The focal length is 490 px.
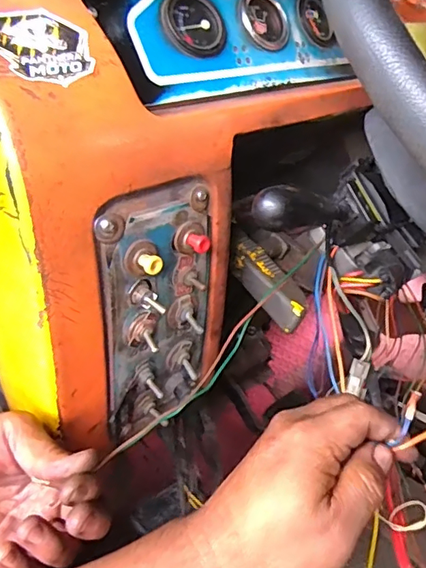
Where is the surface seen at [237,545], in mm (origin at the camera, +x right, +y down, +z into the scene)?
(13, 140, 282)

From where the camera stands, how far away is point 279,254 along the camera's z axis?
18.93 inches

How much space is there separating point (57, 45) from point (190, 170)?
115 millimetres

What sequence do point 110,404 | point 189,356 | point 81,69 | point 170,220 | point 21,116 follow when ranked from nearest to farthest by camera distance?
1. point 21,116
2. point 81,69
3. point 170,220
4. point 110,404
5. point 189,356

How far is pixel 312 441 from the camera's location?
11.52 inches

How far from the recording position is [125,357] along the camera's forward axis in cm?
36.8

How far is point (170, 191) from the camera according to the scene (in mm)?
334

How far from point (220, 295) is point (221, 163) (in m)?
0.117

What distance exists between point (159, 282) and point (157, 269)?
0.034 m

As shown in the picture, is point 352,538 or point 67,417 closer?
point 352,538

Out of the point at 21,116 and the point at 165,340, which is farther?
the point at 165,340

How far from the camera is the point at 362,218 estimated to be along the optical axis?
363mm

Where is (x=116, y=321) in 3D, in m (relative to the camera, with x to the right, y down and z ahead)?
(-0.068, 0.023, 0.343)

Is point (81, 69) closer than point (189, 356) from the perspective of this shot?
Yes

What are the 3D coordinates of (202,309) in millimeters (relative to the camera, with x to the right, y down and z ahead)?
(-9, 17, 405)

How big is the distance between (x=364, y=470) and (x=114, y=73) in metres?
0.281

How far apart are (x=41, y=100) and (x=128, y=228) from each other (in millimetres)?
96

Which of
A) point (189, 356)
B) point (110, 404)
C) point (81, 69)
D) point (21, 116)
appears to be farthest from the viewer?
point (189, 356)

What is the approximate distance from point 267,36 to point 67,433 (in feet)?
1.243

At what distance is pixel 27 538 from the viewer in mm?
288

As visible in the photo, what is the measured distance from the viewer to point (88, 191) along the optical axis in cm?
28.8

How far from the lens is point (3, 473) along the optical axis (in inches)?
12.37

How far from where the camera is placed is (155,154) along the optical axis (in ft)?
1.026
